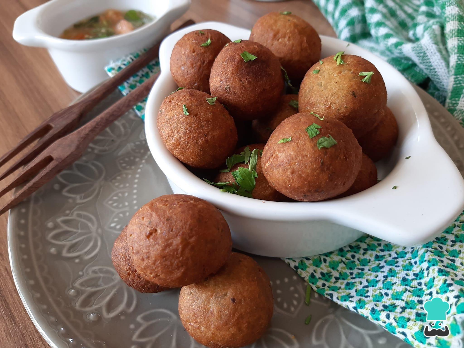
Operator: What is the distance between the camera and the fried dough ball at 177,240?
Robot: It's roughly 7.5 inches from the lens.
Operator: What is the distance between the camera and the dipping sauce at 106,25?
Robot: It's roughly 13.4 inches from the lens.
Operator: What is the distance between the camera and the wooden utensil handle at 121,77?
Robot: It's roughly 11.8 inches from the lens.
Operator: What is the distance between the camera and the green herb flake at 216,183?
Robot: It's roughly 8.7 inches from the lens.
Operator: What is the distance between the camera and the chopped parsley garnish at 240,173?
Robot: It's roughly 8.4 inches from the lens.
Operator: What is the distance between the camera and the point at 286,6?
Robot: It's roughly 15.7 inches from the lens.
